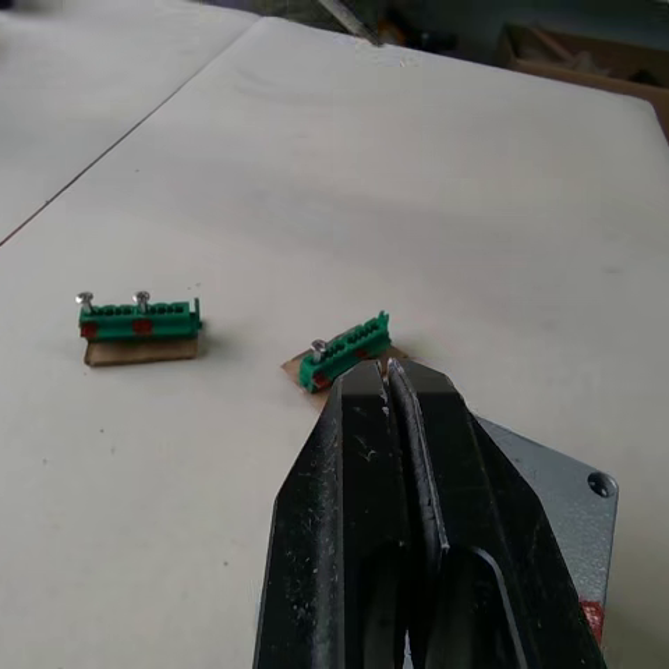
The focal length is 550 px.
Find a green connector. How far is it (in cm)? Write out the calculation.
Position in the image: (331, 358)
Edges: (298, 379), (388, 322)
Size in the image = √((388 − 298)² + (379 − 322)²) = 107 px
Real size ≈ 4.8 cm
Distance from the camera = focal length × real size ÷ size in the image = 550 × 4.8 ÷ 107 = 24.7 cm
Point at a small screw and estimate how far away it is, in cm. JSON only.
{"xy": [84, 298], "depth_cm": 21.6}
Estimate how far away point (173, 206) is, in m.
0.31
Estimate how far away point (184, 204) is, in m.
0.31
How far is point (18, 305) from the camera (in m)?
0.24
